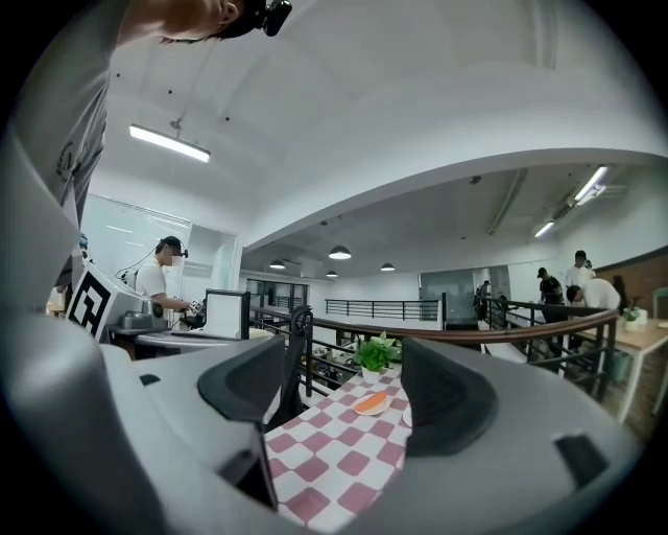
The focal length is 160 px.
[INFO] depth reading for the spot at column 294, row 318: 0.8 m.
[INFO] the spot at column 245, row 229 depth (from camera): 3.0 m.
[INFO] the spot at column 336, row 136 distance from lens: 1.8 m.
[INFO] sensor-to-spot at column 323, row 130 distance: 2.0 m.
[INFO] the spot at column 294, row 318 → the spot at column 483, row 264 length: 6.8 m.
[INFO] range the spot at column 245, row 237 to the spot at column 442, row 340: 3.6 m.
[INFO] camera proximity the spot at column 245, row 237 vs the spot at column 442, row 340: The spot at column 442, row 340.
[INFO] estimated depth of the spot at column 483, row 264: 4.6 m.
